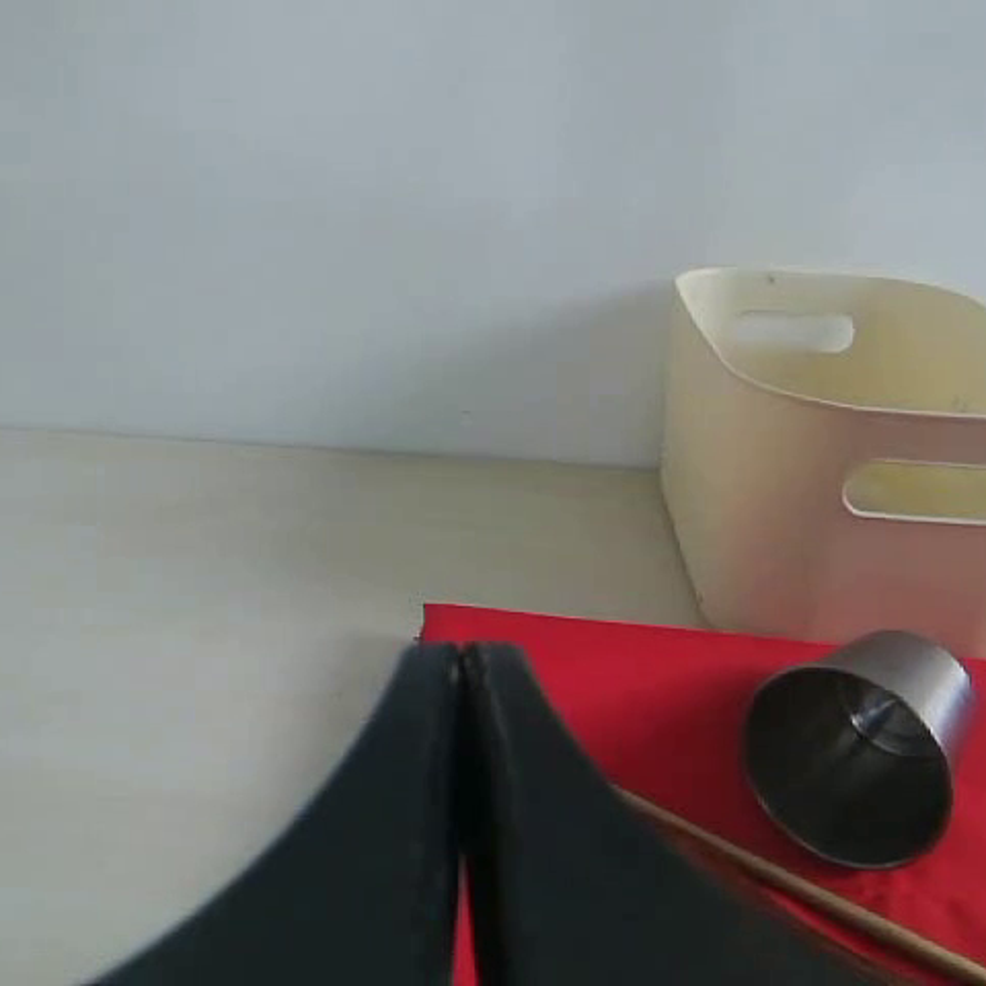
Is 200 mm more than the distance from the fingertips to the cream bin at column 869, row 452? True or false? false
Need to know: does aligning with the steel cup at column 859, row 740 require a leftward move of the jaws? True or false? false
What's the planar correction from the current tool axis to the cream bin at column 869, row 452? Aligning the claw with the cream bin at column 869, row 452 in the gripper frame takes 6.8 in to the right and 3.2 in down.
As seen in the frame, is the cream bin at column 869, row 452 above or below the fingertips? The cream bin at column 869, row 452 appears above the fingertips in the frame.
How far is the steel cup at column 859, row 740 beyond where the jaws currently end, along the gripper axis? 9.7 in from the fingertips.
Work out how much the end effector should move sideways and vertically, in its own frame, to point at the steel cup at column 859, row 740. Move the gripper 6.4 in to the right and 7.3 in down.
